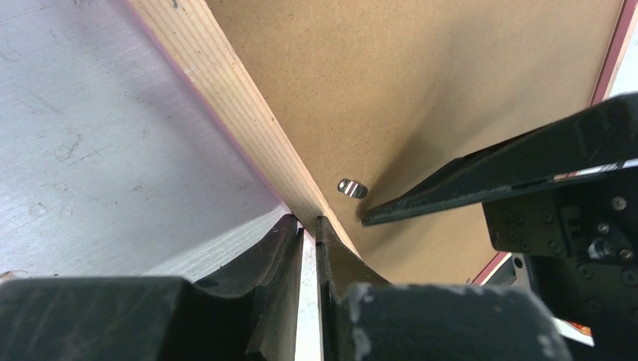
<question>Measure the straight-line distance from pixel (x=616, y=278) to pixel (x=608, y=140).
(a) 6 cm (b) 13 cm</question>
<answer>a</answer>
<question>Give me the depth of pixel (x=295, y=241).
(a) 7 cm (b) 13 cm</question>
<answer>b</answer>
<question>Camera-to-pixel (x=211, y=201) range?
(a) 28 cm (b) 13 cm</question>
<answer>b</answer>
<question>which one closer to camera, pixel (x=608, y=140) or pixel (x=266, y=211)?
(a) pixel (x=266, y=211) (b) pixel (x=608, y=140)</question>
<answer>b</answer>
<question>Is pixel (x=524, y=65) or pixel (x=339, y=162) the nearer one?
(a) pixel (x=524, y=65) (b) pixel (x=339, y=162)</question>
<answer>b</answer>
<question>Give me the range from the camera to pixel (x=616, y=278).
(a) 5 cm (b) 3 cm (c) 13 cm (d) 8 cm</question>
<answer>c</answer>
